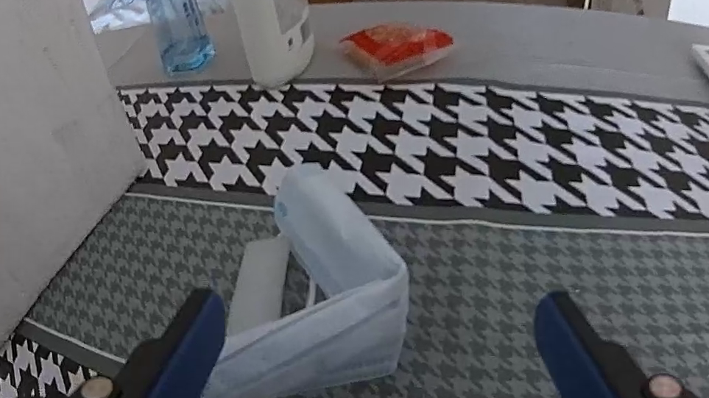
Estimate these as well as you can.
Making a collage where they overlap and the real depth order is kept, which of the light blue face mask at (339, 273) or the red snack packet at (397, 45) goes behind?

The red snack packet

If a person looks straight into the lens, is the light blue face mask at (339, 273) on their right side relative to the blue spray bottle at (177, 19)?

No

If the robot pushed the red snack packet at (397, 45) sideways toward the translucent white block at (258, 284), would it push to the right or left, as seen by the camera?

Left

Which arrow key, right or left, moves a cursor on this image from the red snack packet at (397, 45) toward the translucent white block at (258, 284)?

Left

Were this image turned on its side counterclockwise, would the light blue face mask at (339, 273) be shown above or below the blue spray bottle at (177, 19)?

Above

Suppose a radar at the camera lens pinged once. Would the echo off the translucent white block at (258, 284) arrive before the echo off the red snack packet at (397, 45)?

Yes

